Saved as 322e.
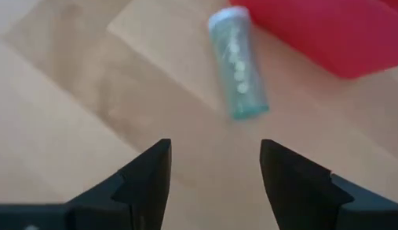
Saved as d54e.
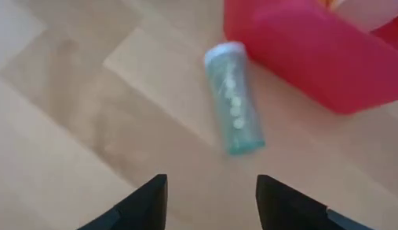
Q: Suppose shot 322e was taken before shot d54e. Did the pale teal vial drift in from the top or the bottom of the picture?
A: the top
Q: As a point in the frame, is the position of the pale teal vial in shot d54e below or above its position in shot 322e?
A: below
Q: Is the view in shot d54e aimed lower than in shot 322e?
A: no
